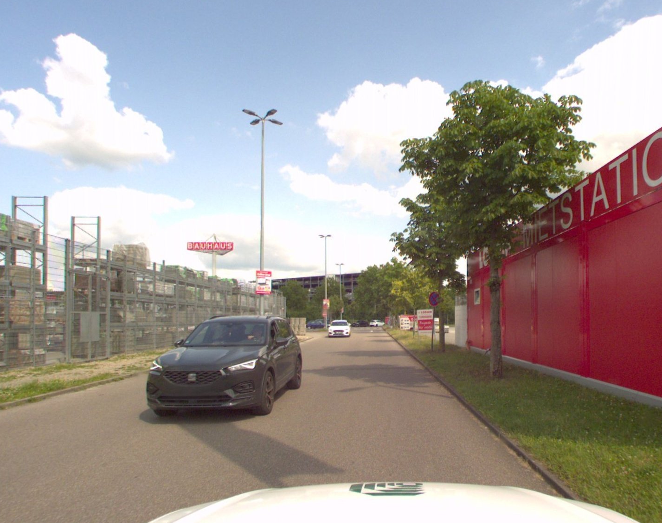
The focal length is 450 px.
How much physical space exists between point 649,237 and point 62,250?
16.5m

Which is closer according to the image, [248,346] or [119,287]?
[248,346]

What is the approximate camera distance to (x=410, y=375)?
11.7 meters

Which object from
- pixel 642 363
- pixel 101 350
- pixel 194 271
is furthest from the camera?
pixel 194 271

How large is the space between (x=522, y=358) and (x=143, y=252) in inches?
713

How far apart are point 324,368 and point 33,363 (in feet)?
28.4

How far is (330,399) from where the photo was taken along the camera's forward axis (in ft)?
27.8

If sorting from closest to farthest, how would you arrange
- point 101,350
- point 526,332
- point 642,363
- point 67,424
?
point 642,363 < point 67,424 < point 526,332 < point 101,350

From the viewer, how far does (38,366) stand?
14.6 m

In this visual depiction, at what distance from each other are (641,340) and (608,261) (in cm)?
149

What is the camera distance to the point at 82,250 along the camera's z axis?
1697 centimetres

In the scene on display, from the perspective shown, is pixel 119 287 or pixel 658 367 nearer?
pixel 658 367

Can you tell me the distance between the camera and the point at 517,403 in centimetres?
656

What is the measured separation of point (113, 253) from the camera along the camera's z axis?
18.8 meters

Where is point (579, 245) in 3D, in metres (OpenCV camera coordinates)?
(4.51, -0.28, 7.74)

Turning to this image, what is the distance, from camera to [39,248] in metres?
15.5

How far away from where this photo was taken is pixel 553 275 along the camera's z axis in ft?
29.0

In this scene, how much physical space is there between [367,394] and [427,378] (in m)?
2.67

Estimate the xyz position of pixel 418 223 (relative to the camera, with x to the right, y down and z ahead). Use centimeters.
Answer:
(354, -140, 1765)

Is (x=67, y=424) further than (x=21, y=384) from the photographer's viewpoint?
No

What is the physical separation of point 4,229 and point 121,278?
5487 millimetres

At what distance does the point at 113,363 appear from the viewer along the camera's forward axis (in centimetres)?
1679

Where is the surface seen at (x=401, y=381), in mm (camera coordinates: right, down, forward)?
(1763, 2899, 10596)
